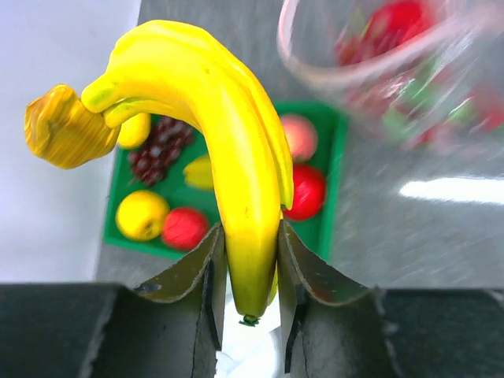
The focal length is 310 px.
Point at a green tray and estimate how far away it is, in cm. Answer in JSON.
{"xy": [313, 231], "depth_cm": 44.7}
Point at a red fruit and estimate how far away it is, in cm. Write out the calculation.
Pixel: (186, 226)
Endpoints: (179, 249), (192, 208)
Size in pixels = √((192 − 179)² + (249 − 208)²) = 43 px
Actual size ≈ 6.4 cm
Distance from the camera = focal length × actual size / size in pixels = 310 × 6.4 / 43 = 46.1 cm
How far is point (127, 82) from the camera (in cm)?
16.4
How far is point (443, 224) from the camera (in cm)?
39.3
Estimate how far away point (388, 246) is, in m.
0.414
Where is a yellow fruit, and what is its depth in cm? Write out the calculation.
Pixel: (142, 212)
Endpoints: (132, 239), (150, 191)
Size in pixels = √((150 − 132)² + (239 − 191)²) = 51 px
Actual size ≈ 8.1 cm
Distance from the camera = focal length × actual size / size in pixels = 310 × 8.1 / 51 = 49.2 cm
